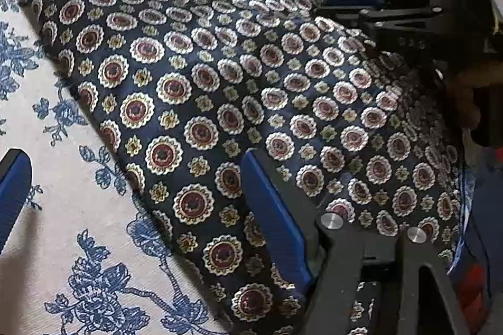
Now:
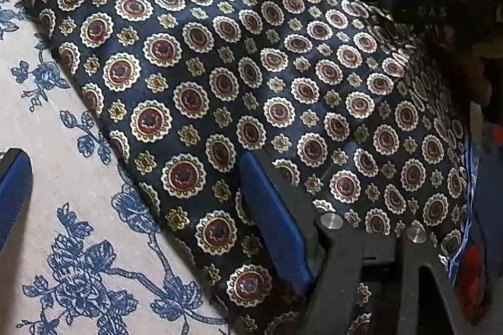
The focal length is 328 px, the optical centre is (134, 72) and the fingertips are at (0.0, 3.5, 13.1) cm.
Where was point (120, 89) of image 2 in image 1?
[136, 126]
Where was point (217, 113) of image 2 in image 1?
[226, 144]
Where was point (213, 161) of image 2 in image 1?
[222, 188]
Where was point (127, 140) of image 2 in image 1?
[142, 172]
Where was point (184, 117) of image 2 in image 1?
[194, 149]
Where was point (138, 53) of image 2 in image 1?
[151, 92]
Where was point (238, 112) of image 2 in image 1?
[244, 144]
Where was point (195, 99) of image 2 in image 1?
[205, 132]
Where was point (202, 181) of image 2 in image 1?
[209, 208]
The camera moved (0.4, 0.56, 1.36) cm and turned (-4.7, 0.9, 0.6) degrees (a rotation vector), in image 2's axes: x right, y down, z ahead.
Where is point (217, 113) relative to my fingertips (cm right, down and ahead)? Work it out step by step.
Match in image 1: (226, 144)
Lens distortion: small
Without the rotation = (226, 144) rotated by (4.7, -0.9, -0.6) degrees = (220, 115)
Parallax in x = 220 − 217 = 3 px, too small to triangulate
Depth by eye ≈ 13.2 cm
Right of the camera = (x − centre x) × depth / focal length = (217 − 134) × 13.2 / 328 = 3.3 cm
Down from the camera = (y − centre y) × depth / focal length = (113 − 72) × 13.2 / 328 = 1.6 cm
From the fingertips = (right, down, depth) − fingertips = (3.3, 1.6, 13.2) − (0.0, 3.5, 13.1) = (3.3, -1.9, 0.1) cm
Would closing now pinch that exact spot? maybe
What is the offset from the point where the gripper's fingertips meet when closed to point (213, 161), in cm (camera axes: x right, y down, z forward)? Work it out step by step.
Match in image 1: (222, 188)
Lens distortion: too large to triangulate
Depth by eye ≈ 12.0 cm
Right of the camera ≈ 3.0 cm
Down from the camera ≈ 3.4 cm
From the fingertips = (right, down, depth) − fingertips = (3.0, 3.4, 12.0) − (0.0, 3.5, 13.1) = (3.0, -0.1, -1.1) cm
Would closing now pinch that exact spot? maybe
